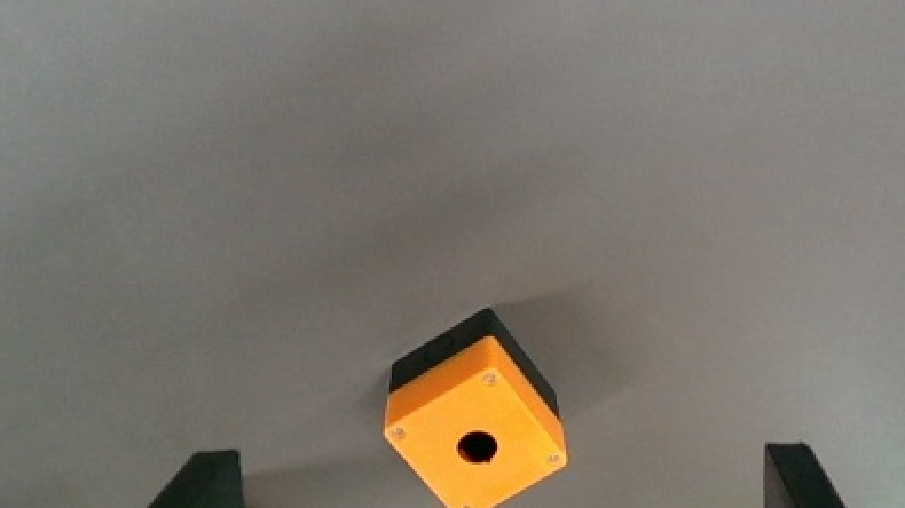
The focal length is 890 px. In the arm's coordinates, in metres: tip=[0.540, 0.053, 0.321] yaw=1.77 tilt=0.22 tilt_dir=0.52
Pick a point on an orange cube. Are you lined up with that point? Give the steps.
Orange cube: pixel (475, 417)
Spot straight below the gripper: (490, 57)
Error right in the image ~ -0.015 m
Error up in the image ~ -0.182 m
Image right, in the arm's axes = (cos(yaw), sin(yaw)) = (cos(1.77), sin(1.77)) = (-0.198, 0.980)
Image up, in the arm's axes = (-sin(yaw), cos(yaw)) = (-0.980, -0.198)
Move = error right * image right + error up * image up = -0.015 * (-0.198, 0.980) + (-0.182) * (-0.980, -0.198) = (0.181, 0.021) m
Goal = tip + move = (0.540, 0.053) + (0.181, 0.021) = (0.721, 0.074) m
Length of the move = sqrt(0.181**2 + 0.021**2) = 0.182 m
Lined up (within 0.02 m)? 0.182 >= 0.02, so no
